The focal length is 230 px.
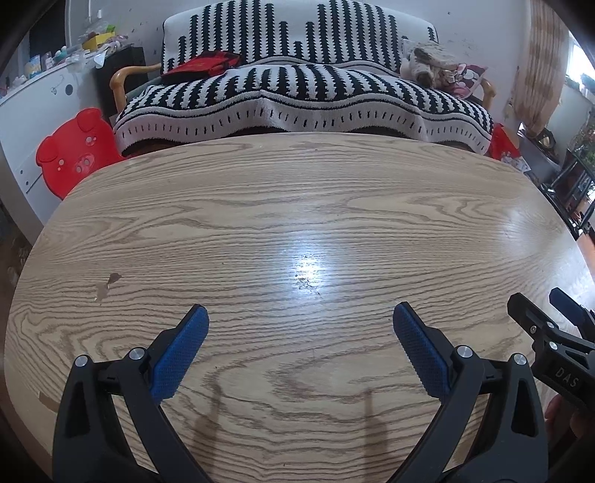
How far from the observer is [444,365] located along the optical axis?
6.0 cm

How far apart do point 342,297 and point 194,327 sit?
12.4 cm

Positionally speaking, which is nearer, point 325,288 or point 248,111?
point 325,288

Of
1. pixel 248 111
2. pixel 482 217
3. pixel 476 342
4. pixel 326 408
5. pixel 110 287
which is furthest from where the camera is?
pixel 248 111

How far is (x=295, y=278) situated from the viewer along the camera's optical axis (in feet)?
0.64

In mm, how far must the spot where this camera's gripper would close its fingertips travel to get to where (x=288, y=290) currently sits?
58

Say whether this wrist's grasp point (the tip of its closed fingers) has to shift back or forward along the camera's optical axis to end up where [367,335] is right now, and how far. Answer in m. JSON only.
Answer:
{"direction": "forward", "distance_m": 0.032}

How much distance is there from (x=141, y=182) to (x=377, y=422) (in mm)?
417

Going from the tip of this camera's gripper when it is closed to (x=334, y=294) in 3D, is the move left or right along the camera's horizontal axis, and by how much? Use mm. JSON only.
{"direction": "right", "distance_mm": 31}

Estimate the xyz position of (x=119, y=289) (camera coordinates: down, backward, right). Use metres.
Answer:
(0.049, -0.178, -0.182)

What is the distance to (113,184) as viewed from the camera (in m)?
0.30

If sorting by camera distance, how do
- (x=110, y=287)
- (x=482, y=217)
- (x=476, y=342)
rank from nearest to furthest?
1. (x=476, y=342)
2. (x=110, y=287)
3. (x=482, y=217)

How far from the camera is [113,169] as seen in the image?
33.2 cm

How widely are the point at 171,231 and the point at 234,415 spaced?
0.20 m

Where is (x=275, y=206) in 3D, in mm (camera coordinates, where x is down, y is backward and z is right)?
(-40, -253, -25)

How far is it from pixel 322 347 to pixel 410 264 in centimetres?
11.8

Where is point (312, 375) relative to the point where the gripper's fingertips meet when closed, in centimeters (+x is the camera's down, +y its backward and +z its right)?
(6.1, -1.3, 1.0)

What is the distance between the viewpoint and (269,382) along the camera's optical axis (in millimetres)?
140

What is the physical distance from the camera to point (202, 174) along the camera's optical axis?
0.976 feet

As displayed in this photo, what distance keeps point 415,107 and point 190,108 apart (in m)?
0.80

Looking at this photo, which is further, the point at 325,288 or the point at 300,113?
the point at 300,113

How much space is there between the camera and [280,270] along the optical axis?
0.20 meters

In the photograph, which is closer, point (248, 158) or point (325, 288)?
point (325, 288)

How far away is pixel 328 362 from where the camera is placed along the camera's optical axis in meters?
0.15

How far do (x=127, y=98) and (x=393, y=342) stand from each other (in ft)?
3.74

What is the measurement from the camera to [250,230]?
0.753ft

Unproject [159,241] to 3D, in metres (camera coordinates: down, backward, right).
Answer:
(-0.001, -0.219, -0.152)
